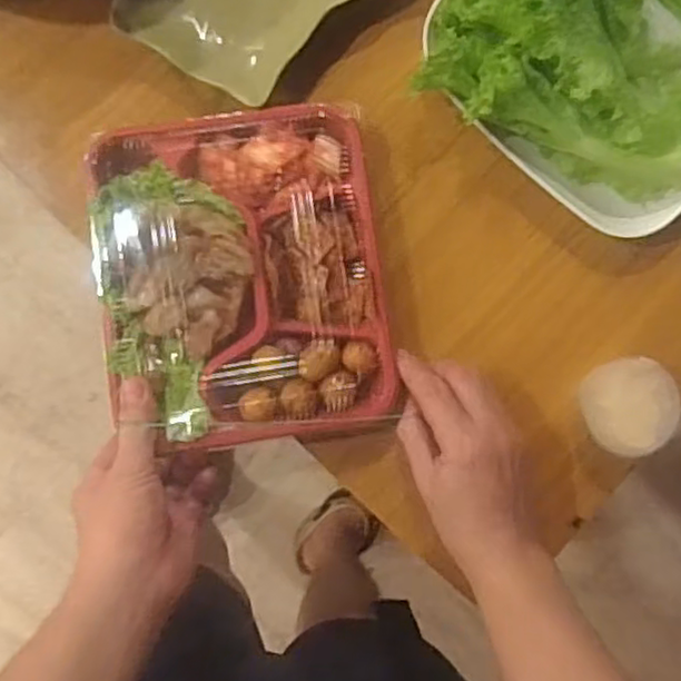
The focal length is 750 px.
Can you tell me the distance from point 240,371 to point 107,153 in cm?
17.3

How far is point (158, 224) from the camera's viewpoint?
1.657ft

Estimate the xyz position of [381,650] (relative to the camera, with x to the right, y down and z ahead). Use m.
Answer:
(0.035, 0.247, 0.619)

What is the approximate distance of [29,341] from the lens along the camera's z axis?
4.371 feet

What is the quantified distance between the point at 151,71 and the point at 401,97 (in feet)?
0.603

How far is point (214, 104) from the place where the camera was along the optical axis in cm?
53.7

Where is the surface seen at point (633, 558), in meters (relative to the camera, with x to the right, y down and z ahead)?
(0.509, 0.371, 1.286)

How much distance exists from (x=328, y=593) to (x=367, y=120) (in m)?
0.731

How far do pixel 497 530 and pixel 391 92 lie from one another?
308 mm

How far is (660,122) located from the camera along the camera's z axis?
1.634ft

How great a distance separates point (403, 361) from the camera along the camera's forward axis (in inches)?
20.16

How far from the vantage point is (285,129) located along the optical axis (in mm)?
513

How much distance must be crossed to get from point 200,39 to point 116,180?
0.114m

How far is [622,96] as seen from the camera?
0.476 meters

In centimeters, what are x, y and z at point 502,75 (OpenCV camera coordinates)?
(10.6, -17.4, 46.7)

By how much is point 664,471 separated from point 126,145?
1093 mm

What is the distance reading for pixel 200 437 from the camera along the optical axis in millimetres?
507

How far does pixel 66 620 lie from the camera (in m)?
0.427
